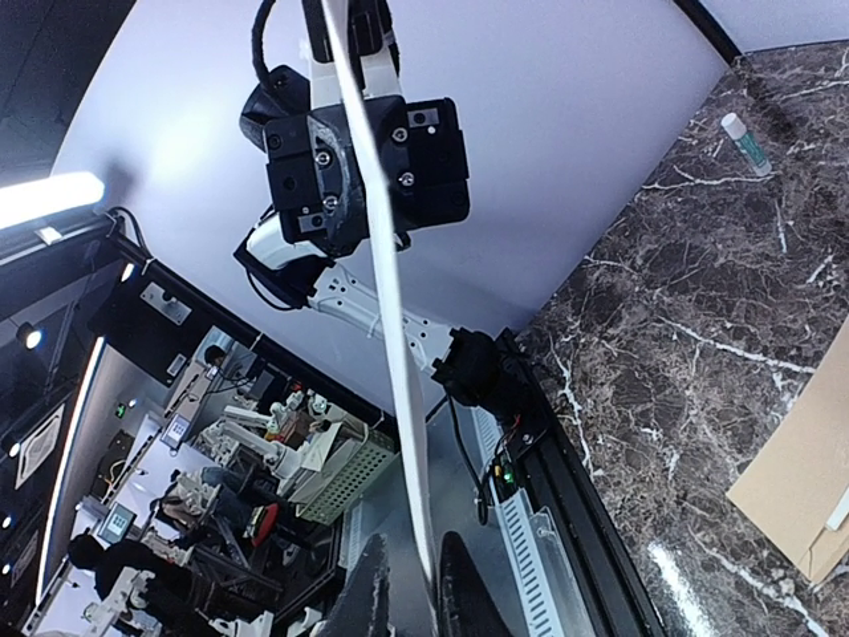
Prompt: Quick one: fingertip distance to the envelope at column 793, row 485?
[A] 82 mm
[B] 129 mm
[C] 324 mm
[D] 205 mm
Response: C

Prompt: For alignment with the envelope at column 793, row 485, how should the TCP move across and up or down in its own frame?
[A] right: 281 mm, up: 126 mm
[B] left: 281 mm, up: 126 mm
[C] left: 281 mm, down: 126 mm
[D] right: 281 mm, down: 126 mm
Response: D

